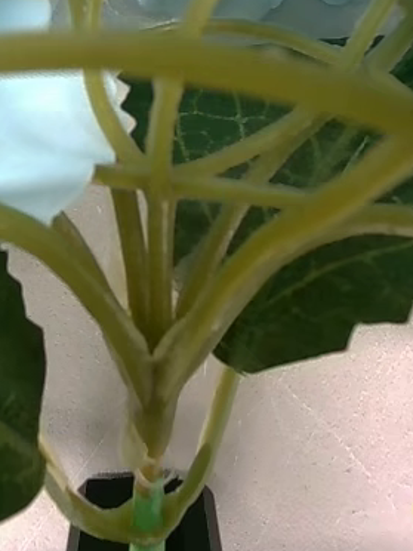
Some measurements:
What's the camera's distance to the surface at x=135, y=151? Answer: 7.7 cm
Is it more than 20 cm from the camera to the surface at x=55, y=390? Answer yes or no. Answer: no
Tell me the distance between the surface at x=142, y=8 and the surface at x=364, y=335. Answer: 6.9 cm
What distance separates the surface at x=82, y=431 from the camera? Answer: 10.1 cm
